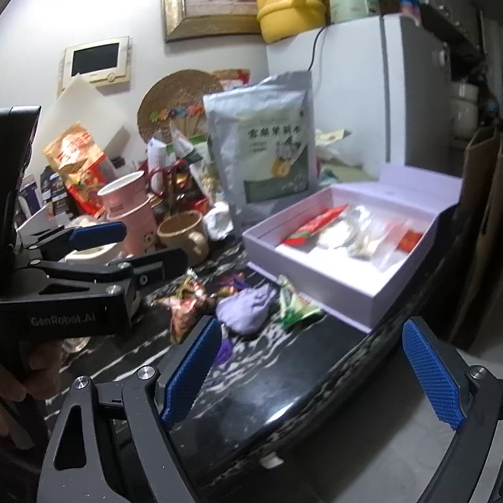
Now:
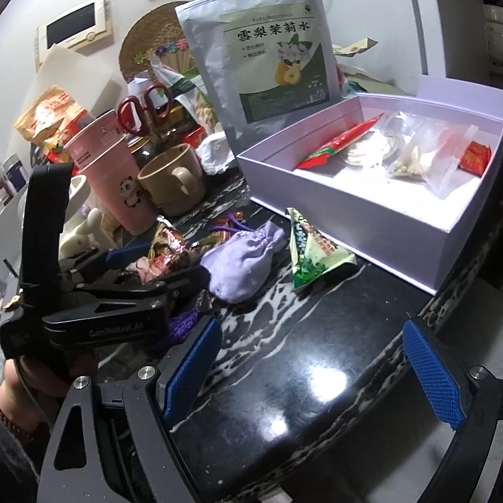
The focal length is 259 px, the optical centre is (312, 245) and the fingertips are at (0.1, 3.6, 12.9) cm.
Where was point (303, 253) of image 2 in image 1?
[289, 306]
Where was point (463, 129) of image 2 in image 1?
[403, 222]
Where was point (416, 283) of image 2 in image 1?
[357, 326]
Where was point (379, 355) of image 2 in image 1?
[334, 366]
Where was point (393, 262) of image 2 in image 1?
[343, 313]
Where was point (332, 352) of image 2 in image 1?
[306, 364]
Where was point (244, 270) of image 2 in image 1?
[253, 314]
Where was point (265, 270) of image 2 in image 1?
[265, 315]
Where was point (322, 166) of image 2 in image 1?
[300, 245]
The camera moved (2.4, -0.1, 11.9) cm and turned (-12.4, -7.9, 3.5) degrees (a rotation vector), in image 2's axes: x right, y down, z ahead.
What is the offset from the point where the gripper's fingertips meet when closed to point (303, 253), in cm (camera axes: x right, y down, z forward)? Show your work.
Match in image 1: (289, 306)
Lens distortion: small
With the camera's turn undone = (289, 306) rotated by (12.4, 7.9, -3.5) degrees = (327, 249)
Parallax in x = 327 - 303 = 24 px
Pixels from centre = 327 - 312 = 15 px
Depth = (focal length * move right - pixels from centre * move ahead) / parallax = (259 * 2.4 - 15 * 11.9) / 24 = (621.6 - 178.5) / 24 = 443.1 / 24 = 18.5 cm
Right of the camera = (x - centre x) * depth / focal length = (303 - 312) * 18.5 / 259 = -0.6 cm
Down from the camera = (y - centre y) * depth / focal length = (253 - 245) * 18.5 / 259 = 0.6 cm
Offset = (right, down, depth) - fingertips = (-0.6, 0.6, 18.5) - (0.1, 3.6, 12.9) = (-0.7, -3.0, 5.6) cm
Would closing now pinch that exact spot? no
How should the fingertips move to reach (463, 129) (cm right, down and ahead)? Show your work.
Match in image 1: (403, 222)
Lens distortion: too large to triangulate
Estimated depth ~ 21.6 cm
Right of the camera ~ 15.7 cm
Down from the camera ~ -12.1 cm
Offset = (right, down, depth) - fingertips = (15.7, -12.1, 21.6) - (0.1, 3.6, 12.9) = (15.6, -15.7, 8.7) cm
Would closing now pinch that exact spot? no
